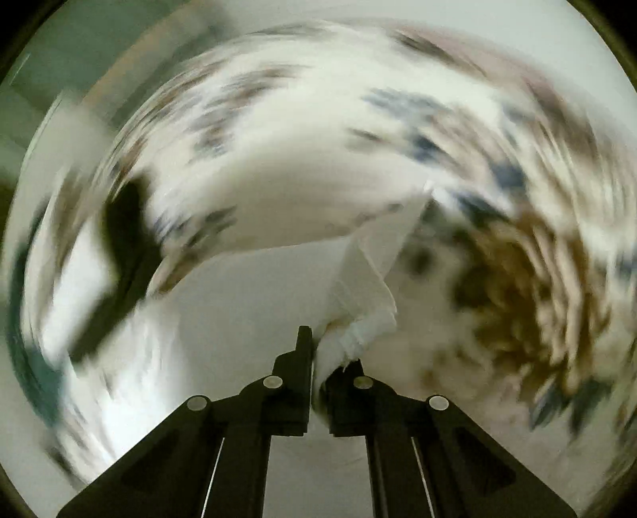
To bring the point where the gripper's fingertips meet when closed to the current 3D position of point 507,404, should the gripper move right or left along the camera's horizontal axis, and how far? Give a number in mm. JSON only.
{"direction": "right", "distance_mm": 86}

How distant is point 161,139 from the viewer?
8.93 inches

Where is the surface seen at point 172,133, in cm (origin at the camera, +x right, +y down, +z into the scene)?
(-17.4, -16.2, 21.9)

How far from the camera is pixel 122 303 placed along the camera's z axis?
181 mm

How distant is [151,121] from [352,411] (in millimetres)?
433

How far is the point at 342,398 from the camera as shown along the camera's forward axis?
75 mm

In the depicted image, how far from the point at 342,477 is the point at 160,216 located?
23.4cm

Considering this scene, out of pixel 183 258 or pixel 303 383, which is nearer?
pixel 303 383

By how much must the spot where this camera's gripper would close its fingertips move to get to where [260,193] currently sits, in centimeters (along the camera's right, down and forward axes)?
(-3.8, -8.6, 2.1)

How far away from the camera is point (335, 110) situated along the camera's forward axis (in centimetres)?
15.0

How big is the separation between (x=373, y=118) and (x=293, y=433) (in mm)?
174

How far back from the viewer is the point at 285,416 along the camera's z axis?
0.219ft

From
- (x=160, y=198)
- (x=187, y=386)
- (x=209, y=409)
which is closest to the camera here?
(x=209, y=409)

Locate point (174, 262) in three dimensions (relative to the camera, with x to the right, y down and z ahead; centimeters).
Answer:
(-11.1, -0.6, 16.6)

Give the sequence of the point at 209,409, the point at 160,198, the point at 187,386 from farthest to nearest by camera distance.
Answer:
the point at 160,198, the point at 187,386, the point at 209,409

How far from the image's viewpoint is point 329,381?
8.3cm

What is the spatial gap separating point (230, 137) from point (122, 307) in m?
0.190

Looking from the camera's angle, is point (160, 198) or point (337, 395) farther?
point (160, 198)

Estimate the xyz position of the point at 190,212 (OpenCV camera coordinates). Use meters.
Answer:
(-0.100, -0.045, 0.170)

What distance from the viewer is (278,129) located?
0.161m

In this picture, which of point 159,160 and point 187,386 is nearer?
point 187,386

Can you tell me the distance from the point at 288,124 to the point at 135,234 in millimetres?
173

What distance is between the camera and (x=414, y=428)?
62mm

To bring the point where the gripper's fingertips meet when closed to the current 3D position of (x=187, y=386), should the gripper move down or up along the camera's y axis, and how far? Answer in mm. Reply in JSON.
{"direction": "down", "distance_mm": 42}

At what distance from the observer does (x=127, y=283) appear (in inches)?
7.15

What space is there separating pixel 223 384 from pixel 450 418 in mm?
125

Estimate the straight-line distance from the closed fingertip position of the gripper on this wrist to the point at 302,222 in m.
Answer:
0.065
